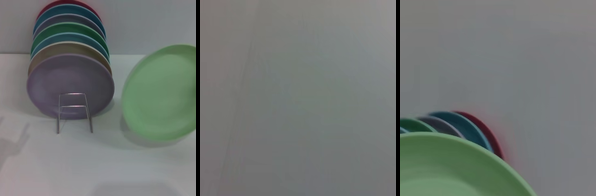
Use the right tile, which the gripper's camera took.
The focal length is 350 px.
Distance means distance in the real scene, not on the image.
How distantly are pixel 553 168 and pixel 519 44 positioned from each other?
0.581 ft

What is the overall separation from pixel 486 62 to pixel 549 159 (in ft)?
0.547

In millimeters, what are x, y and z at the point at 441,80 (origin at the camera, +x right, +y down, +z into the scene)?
(-91, -29, 562)

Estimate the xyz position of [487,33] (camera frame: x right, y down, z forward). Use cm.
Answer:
(-1.5, -9.4, 51.8)

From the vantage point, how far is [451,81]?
55.2 cm

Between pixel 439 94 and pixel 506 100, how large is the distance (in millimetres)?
122

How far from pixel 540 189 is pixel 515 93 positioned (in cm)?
13.8

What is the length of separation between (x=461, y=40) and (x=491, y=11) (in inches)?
2.62

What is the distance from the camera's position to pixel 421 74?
58.3 cm

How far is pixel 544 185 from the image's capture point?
0.487 metres

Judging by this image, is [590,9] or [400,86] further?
[400,86]

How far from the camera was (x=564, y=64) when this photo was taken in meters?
0.461

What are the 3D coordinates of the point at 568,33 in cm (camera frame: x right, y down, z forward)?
(8.9, -8.0, 45.4)

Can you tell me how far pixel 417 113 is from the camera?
58.8 centimetres

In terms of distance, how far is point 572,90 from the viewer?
459 millimetres

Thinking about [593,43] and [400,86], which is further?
[400,86]

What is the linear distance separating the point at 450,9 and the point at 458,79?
0.110 m

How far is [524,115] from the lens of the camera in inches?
19.50

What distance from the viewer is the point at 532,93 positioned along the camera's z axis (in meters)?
0.487

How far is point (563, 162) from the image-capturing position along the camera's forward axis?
0.470 metres
